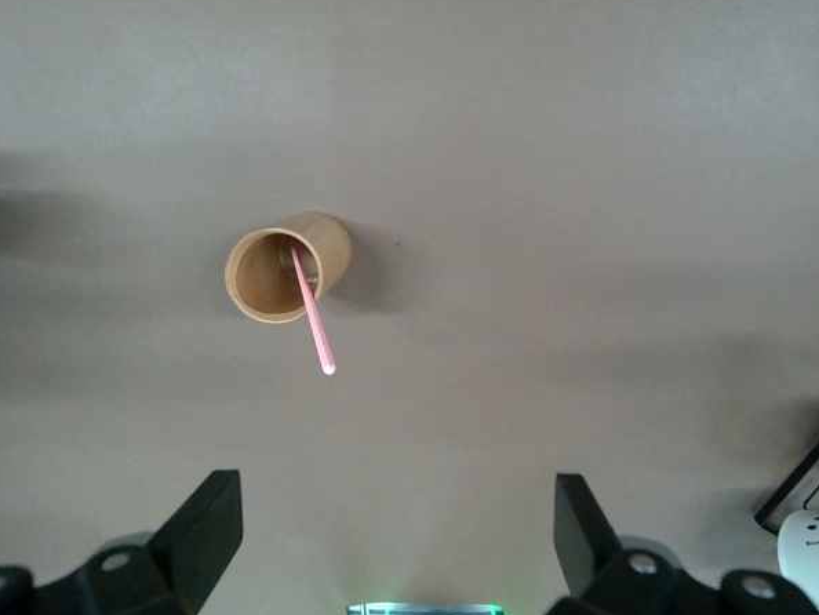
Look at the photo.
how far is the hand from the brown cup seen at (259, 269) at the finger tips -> 37.0 centimeters
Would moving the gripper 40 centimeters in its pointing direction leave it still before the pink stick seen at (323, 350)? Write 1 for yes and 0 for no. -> 0
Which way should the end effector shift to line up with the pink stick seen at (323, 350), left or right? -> left
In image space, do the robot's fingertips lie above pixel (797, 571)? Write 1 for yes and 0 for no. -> 1
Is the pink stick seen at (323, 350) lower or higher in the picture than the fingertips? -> higher
